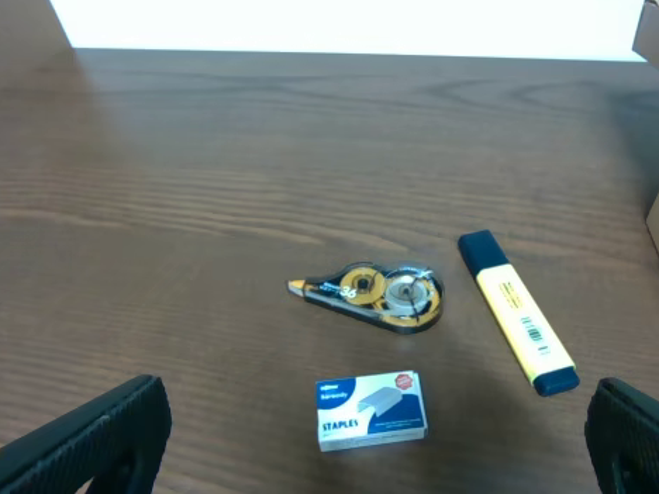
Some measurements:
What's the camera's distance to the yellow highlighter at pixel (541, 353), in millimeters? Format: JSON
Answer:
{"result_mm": 242}
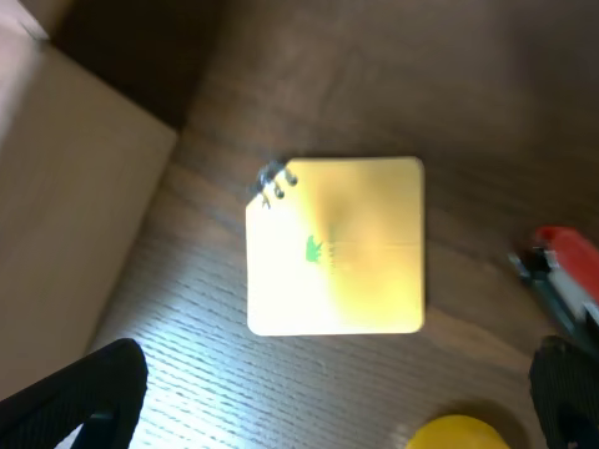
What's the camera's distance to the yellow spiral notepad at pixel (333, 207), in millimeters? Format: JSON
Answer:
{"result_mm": 191}
